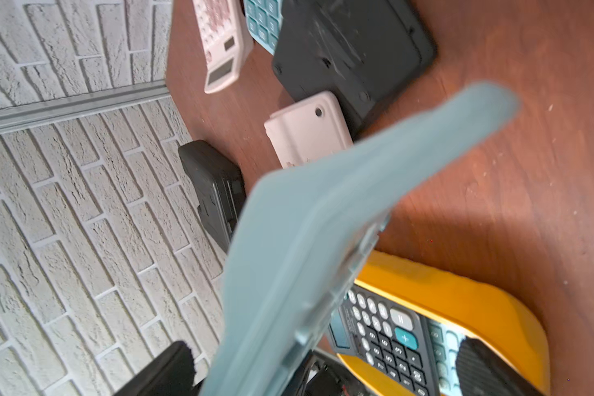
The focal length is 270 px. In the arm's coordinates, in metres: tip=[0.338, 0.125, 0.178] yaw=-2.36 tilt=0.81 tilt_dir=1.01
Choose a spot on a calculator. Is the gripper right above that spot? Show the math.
Calculator: at (263, 20)
Going straight down, the gripper lands at: (506, 171)
Offset right in the picture ≈ -0.261 m
Offset up in the picture ≈ 0.070 m
Picture right, in the arm's axes = (cos(yaw), sin(yaw)) = (cos(-2.36), sin(-2.36)) = (-0.710, -0.704)
Picture up, in the arm's axes = (-sin(yaw), cos(yaw)) = (0.704, -0.710)
Move = offset right * picture right + offset up * picture up = -0.261 * (-0.710, -0.704) + 0.070 * (0.704, -0.710) = (0.235, 0.134) m
Target = tip + move = (0.338, 0.125) + (0.235, 0.134) = (0.573, 0.259) m
Distance to move = sqrt(0.235^2 + 0.134^2) = 0.271 m
Lined up (within 0.02 m)? 0.271 >= 0.02, so no
